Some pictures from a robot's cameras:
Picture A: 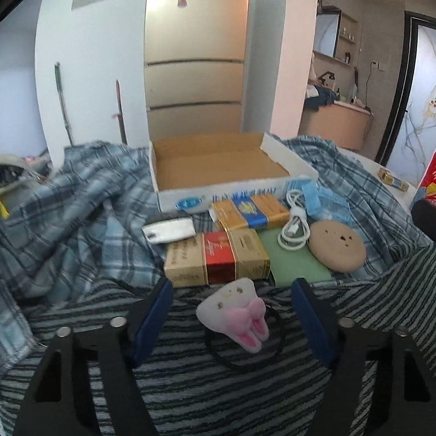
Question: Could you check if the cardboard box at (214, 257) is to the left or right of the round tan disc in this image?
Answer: left

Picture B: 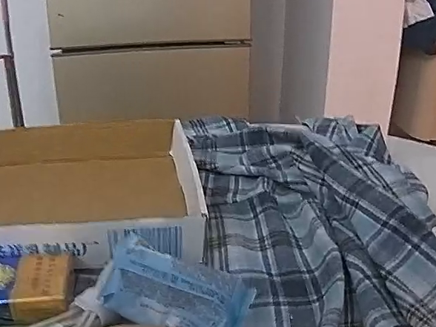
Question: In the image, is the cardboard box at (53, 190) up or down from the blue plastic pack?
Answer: up

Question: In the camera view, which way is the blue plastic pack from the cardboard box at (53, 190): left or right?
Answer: right

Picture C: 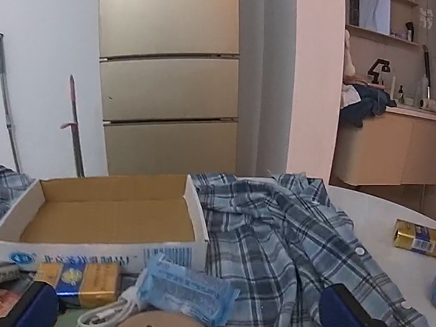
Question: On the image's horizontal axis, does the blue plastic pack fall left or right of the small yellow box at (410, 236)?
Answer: left

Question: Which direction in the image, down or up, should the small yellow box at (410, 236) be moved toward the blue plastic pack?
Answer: down

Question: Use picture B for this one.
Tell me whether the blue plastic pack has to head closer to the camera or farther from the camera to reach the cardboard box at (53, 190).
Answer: farther

